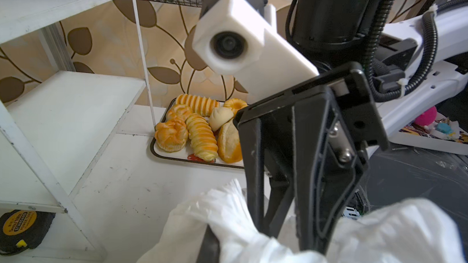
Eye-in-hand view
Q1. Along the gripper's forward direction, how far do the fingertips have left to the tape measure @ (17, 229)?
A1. 0.147 m

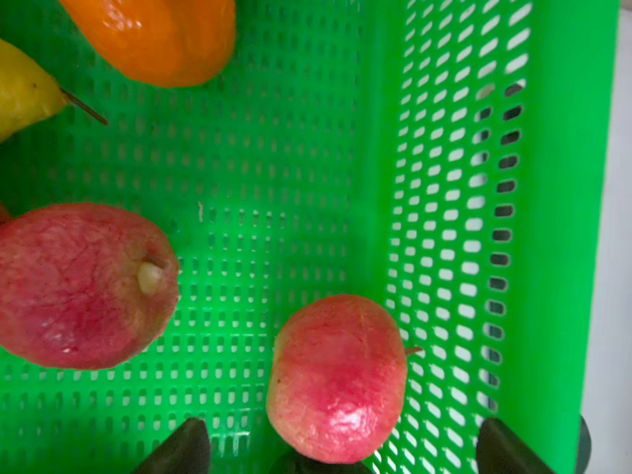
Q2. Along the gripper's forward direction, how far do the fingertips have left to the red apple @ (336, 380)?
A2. 0.023 m

